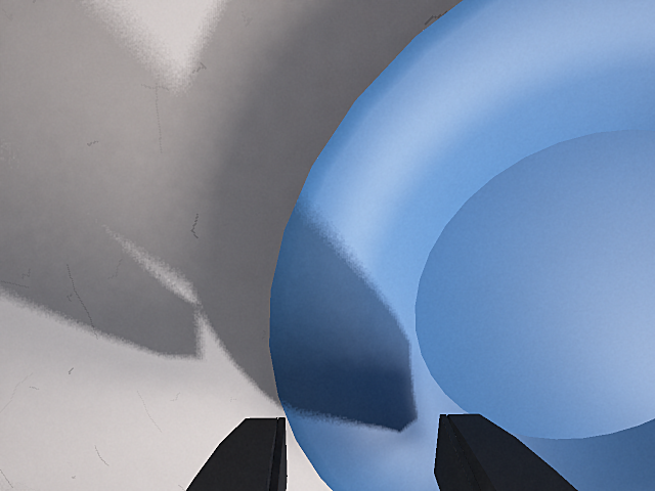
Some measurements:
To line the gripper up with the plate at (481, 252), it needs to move 2.6 cm to the right.
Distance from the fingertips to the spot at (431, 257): 4.5 cm.
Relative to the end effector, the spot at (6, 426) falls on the left.
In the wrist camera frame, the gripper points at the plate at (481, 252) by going up.
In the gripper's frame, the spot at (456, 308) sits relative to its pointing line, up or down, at 2.8 cm up.
